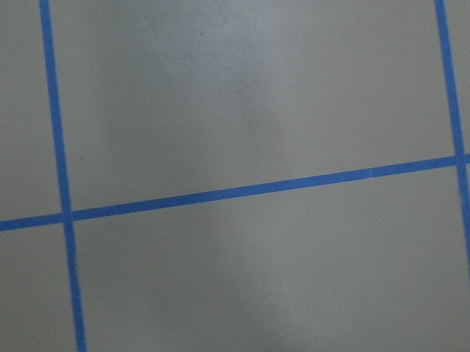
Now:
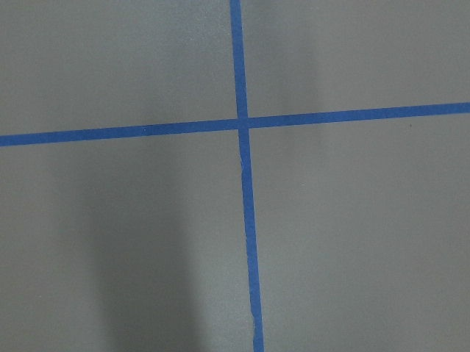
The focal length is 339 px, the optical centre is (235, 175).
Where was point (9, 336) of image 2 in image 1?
out of view
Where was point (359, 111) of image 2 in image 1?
out of view
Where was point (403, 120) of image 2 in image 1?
out of view
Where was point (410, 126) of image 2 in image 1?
out of view
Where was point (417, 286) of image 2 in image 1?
out of view
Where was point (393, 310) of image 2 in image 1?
out of view
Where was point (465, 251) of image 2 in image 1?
out of view
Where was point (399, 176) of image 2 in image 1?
out of view
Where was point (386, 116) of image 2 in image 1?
out of view
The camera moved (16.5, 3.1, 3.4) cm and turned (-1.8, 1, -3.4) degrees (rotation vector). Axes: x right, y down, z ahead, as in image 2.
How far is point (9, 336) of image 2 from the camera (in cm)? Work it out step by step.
Match in image 1: out of view, so can't triangulate
Depth ~ 32.3 cm
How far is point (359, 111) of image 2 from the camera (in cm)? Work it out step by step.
Match in image 1: out of view, so can't triangulate
Depth ~ 32.4 cm
